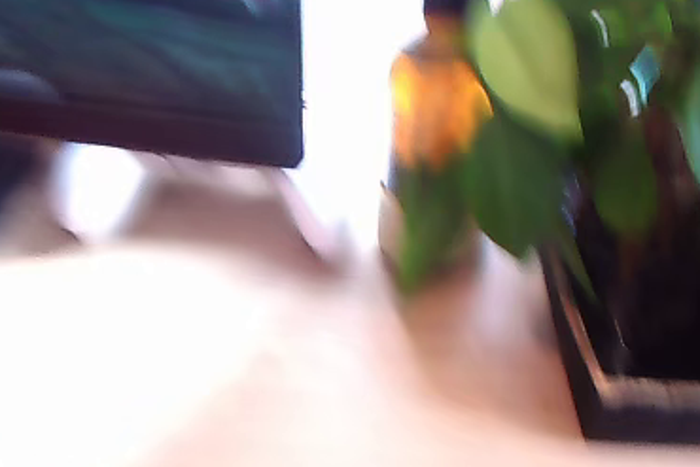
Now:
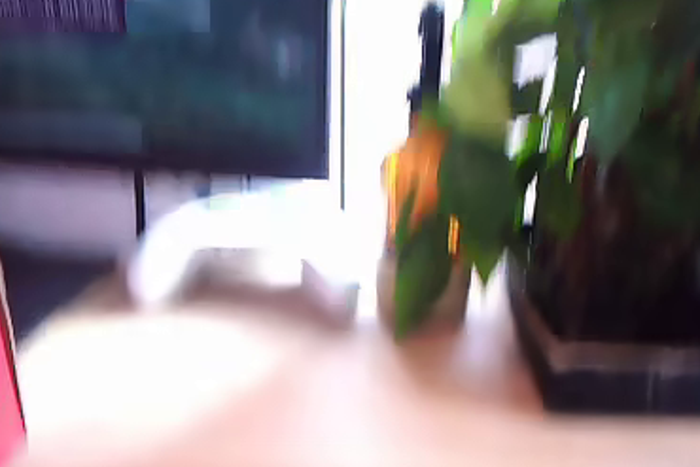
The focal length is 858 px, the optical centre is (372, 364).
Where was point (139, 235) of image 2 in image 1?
hidden
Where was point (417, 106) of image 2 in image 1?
[435, 9]
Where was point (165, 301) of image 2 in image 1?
[110, 234]
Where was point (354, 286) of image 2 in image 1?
[349, 228]
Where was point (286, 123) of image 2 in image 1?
[259, 87]
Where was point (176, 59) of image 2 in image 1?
out of view
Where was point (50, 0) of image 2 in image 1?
out of view
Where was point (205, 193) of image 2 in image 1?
hidden
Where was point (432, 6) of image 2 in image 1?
out of view
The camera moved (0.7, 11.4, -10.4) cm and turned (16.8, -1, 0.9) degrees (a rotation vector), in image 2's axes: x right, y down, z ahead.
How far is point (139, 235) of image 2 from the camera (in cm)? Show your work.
Same point in image 1: hidden, so can't triangulate
Depth by eye: about 62.0 cm
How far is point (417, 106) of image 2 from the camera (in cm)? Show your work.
Same point in image 1: (435, 9)
Lens distortion: small
Without the rotation = (435, 9) rotated by (-16.8, 1, -0.9) degrees = (442, 277)
Shift in y = 277 - 106 = 171 px
Pixels from centre = 277 - 364 = -87 px
Depth = (focal length * move down - pixels from centre * move ahead) / shift = (858 * 11.4 - (-87) * (-10.4)) / 171 = (9781.2 - 904.8) / 171 = 8876.4 / 171 = 51.9 cm
